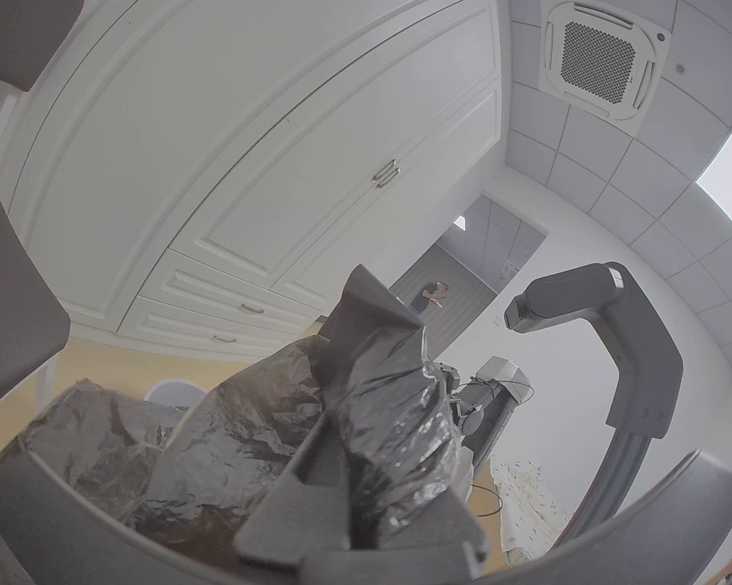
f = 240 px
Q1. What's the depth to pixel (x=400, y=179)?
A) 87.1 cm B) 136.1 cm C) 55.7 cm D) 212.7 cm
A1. A)

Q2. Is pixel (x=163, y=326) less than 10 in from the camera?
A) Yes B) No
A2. B)

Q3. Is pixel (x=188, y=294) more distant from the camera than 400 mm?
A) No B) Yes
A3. B)

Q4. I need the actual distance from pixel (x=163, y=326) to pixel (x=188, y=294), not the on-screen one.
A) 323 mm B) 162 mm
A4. B)

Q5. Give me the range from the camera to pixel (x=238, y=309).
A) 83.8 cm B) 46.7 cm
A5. A)

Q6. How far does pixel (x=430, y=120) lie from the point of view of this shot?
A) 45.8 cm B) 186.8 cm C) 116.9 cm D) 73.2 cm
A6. D)

